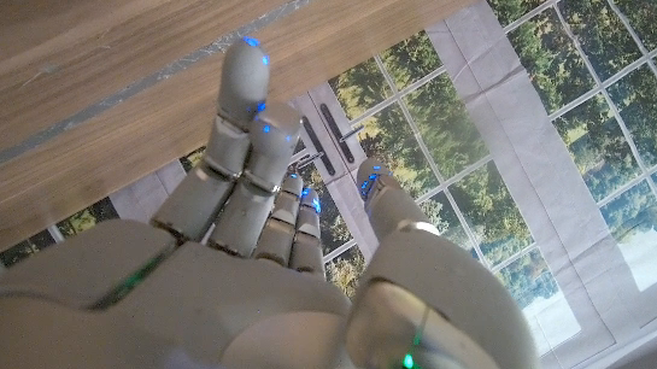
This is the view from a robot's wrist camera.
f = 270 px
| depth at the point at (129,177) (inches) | 19 |
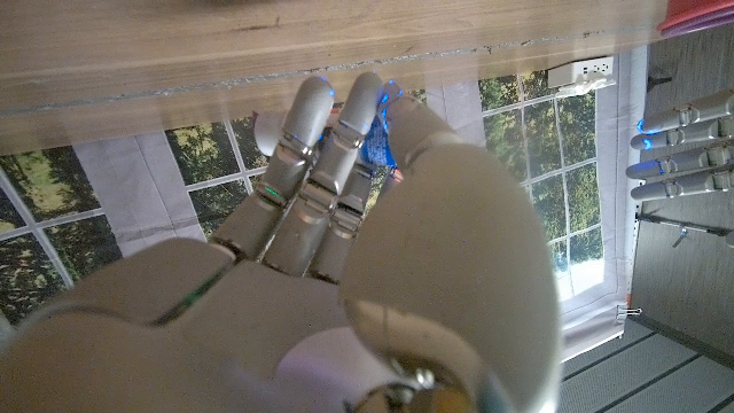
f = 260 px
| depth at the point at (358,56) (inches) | 11 |
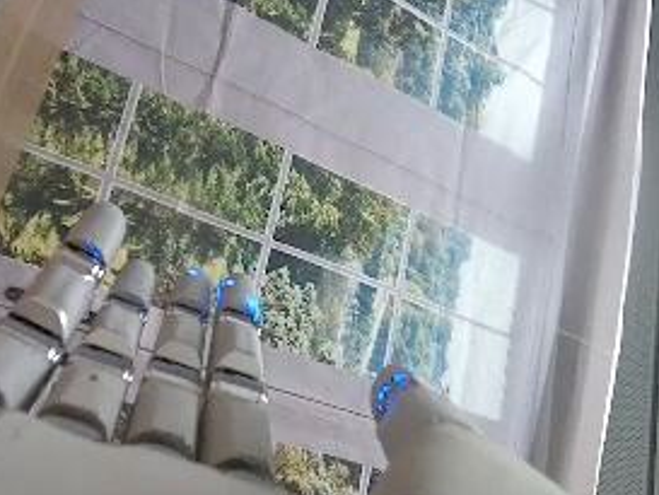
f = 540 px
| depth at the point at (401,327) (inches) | 29 |
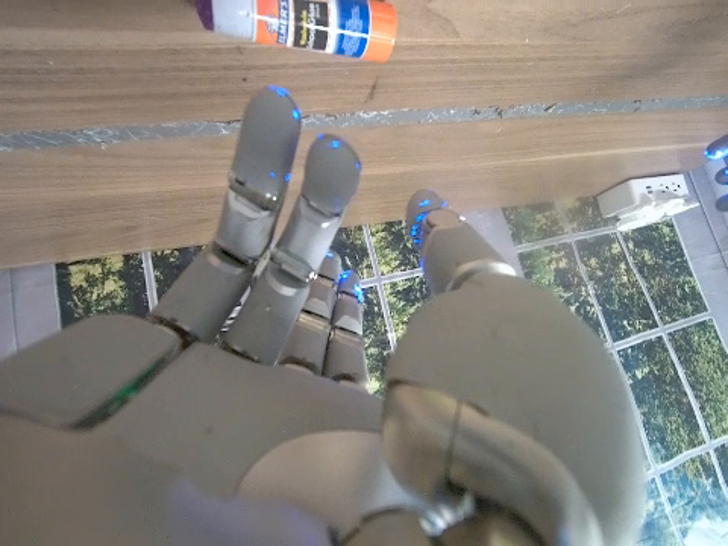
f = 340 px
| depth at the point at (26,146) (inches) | 10 |
